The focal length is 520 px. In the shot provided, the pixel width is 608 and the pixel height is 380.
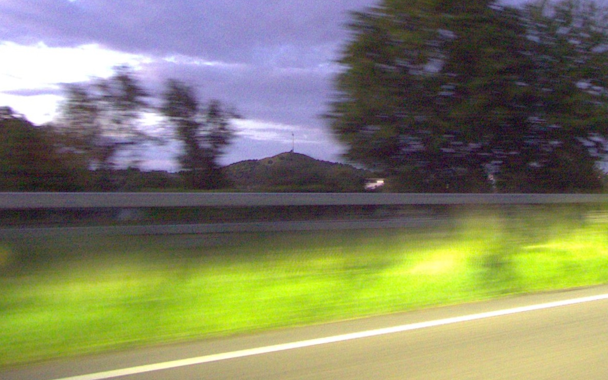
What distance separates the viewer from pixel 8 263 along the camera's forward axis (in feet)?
19.7

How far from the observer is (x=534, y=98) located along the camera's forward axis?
23.2 m

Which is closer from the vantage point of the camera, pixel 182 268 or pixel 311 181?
pixel 182 268

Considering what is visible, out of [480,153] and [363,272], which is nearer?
[363,272]

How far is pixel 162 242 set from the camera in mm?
6874

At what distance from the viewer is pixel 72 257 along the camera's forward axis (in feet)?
19.6

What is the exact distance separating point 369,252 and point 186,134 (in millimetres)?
31637

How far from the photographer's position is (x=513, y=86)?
21760 millimetres

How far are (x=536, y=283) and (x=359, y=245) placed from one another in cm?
255

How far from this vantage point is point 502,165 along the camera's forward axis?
99.5ft

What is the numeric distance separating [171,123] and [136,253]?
3090cm

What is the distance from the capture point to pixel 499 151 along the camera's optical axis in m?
27.1

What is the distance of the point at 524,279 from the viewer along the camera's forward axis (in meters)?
6.44

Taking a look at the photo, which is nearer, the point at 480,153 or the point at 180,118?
the point at 480,153

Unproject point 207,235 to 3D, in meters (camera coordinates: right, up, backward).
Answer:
(-1.17, -0.54, -6.71)

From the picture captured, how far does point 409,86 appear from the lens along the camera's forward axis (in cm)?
2445

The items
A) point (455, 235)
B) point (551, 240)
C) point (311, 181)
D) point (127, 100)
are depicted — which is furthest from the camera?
point (311, 181)

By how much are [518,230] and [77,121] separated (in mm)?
27395

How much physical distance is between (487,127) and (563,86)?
426 centimetres

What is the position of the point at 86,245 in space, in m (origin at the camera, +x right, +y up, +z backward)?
(-2.57, -0.63, -6.65)

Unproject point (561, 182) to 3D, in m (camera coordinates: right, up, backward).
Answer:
(14.43, 0.37, -27.29)

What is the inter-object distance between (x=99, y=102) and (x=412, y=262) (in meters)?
28.1

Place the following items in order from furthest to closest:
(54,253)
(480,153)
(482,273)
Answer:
(480,153)
(482,273)
(54,253)
